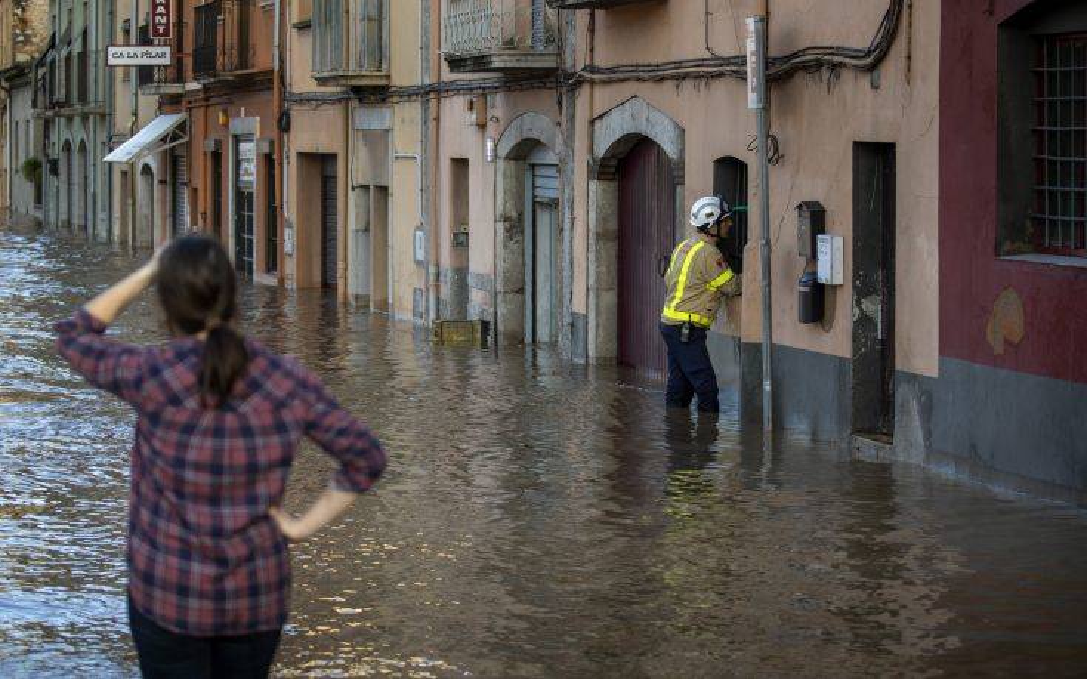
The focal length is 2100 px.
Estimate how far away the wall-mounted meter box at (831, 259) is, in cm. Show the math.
Endpoints: (830, 234), (830, 285)
True size ~ 33.5 cm
Apparent size = 285 - 234 = 51 px
Depth = focal length * true size / apparent size = 2100 * 33.5 / 51 = 1379.4 cm
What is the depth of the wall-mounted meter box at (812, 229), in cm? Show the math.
Endpoints: (810, 200), (810, 259)
True size ~ 39.1 cm
Apparent size = 259 - 200 = 59 px
Depth = focal length * true size / apparent size = 2100 * 39.1 / 59 = 1391.7 cm
